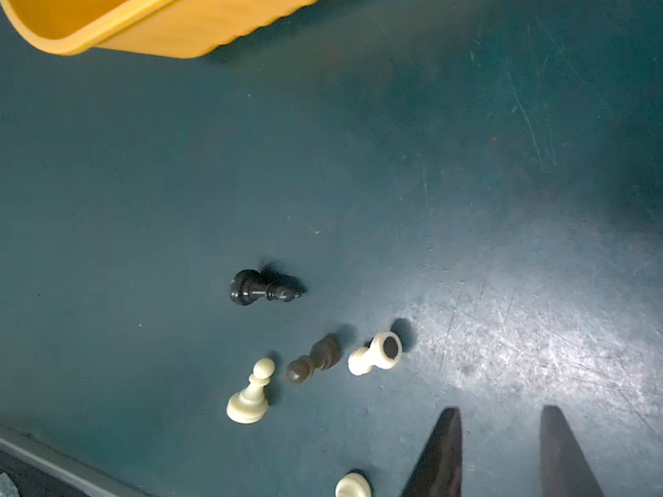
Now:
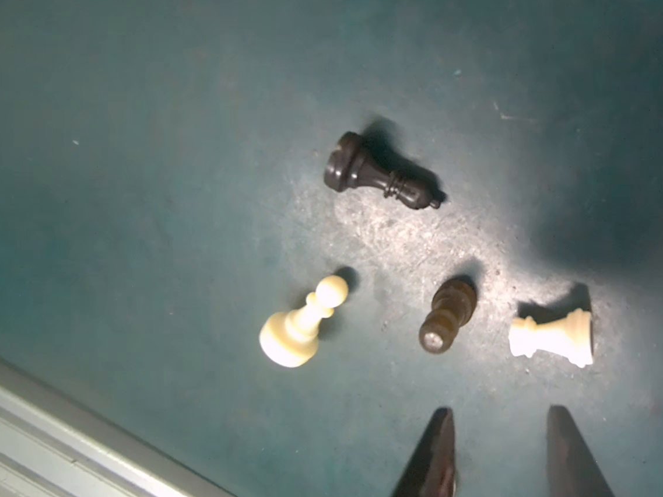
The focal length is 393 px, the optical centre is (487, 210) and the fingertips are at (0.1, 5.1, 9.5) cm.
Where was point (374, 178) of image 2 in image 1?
[256, 290]
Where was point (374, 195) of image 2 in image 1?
[266, 303]
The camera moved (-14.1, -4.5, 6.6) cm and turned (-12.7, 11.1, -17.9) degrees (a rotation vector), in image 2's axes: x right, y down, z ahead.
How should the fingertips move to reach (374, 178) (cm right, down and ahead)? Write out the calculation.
Same point in image 1: (256, 290)
Lens distortion: small
With the camera's turn undone = (256, 290) rotated by (12.7, -11.1, 17.9) degrees = (138, 109)
Shift in x = 138 - 374 = -236 px
Pixels from centre = 138 - 487 = -349 px
Depth = (focal length * move right - pixels from centre * move ahead) / shift = (393 * (-14.1) - (-349) * 6.6) / (-236) = (-5541.3 - (-2303.4)) / (-236) = -3237.9 / (-236) = 13.7 cm
Right of the camera = (x - centre x) * depth / focal length = (374 - 487) * 13.7 / 393 = -3.9 cm
Down from the camera = (y - centre y) * depth / focal length = (178 - 210) * 13.7 / 393 = -1.1 cm
From the fingertips = (right, down, depth) - fingertips = (-3.9, -1.1, 13.7) - (0.1, 5.1, 9.5) = (-4.0, -6.2, 4.2) cm
Between the fingers? no
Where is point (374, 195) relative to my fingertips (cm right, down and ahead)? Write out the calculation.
Same point in image 1: (266, 303)
Lens distortion: small
With the camera's turn undone = (266, 303) rotated by (12.7, -11.1, 17.9) degrees = (148, 128)
Shift in x = 148 - 374 = -226 px
Pixels from centre = 148 - 487 = -339 px
Depth = (focal length * move right - pixels from centre * move ahead) / shift = (393 * (-14.1) - (-339) * 6.6) / (-226) = (-5541.3 - (-2237.4)) / (-226) = -3303.9 / (-226) = 14.6 cm
Right of the camera = (x - centre x) * depth / focal length = (374 - 487) * 14.6 / 393 = -4.2 cm
Down from the camera = (y - centre y) * depth / focal length = (195 - 210) * 14.6 / 393 = -0.6 cm
From the fingertips = (right, down, depth) - fingertips = (-4.2, -0.6, 14.6) - (0.1, 5.1, 9.5) = (-4.3, -5.7, 5.1) cm
Between the fingers? no
